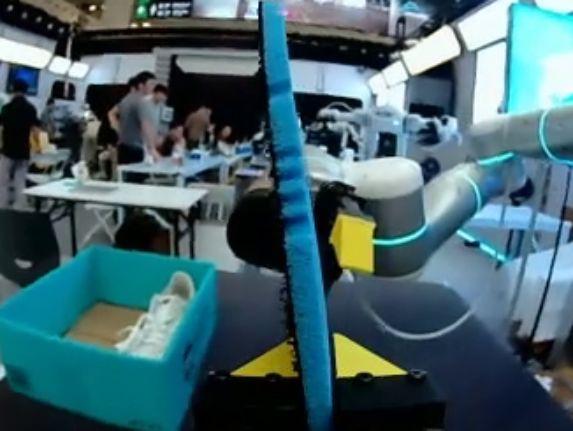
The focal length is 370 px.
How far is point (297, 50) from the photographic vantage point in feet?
20.857

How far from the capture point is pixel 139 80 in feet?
11.960

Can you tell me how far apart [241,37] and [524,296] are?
6552mm

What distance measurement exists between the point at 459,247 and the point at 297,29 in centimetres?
468.6

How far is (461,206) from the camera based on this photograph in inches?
21.06

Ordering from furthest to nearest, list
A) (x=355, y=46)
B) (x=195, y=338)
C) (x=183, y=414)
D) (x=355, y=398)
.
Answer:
(x=355, y=46) → (x=195, y=338) → (x=183, y=414) → (x=355, y=398)

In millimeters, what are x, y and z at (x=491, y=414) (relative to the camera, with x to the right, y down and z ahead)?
(331, 342, 490)

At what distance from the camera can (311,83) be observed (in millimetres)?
6515

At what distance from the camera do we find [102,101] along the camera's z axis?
6.637 metres

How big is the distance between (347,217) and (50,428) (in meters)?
0.521

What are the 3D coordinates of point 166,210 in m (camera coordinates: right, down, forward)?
(-0.688, -0.024, 2.048)

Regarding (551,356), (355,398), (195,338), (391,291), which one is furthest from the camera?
(551,356)

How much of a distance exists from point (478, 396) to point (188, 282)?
584 mm

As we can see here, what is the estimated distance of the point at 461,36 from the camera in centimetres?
448.3

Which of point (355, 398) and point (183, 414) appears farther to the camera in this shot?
point (183, 414)

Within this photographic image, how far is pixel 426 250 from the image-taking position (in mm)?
502

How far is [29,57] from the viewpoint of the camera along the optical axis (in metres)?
5.429

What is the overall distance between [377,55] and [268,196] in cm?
686.5

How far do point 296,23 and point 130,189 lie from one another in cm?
510.8

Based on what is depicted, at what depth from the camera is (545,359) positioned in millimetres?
1720

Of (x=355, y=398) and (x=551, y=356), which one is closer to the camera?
(x=355, y=398)

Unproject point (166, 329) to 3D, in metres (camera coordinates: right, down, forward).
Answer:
(-0.199, 0.187, 0.569)
